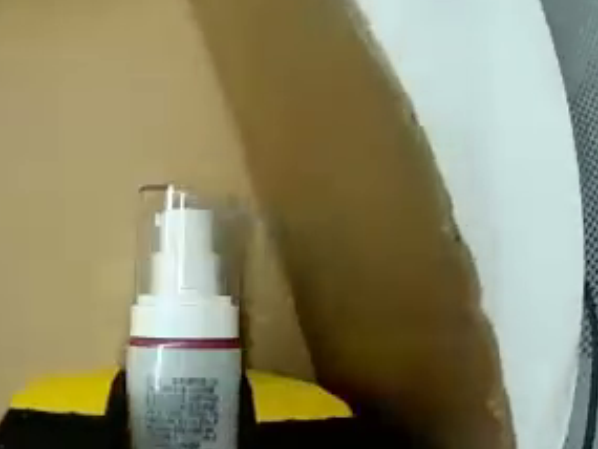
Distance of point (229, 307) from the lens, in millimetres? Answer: 110 millimetres
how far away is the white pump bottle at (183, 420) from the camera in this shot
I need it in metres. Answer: 0.09 metres
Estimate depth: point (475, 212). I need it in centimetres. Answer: 16 centimetres
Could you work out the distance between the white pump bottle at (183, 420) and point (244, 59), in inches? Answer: 4 inches
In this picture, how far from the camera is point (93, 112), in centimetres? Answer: 13 centimetres
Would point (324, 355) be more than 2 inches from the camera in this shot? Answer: Yes
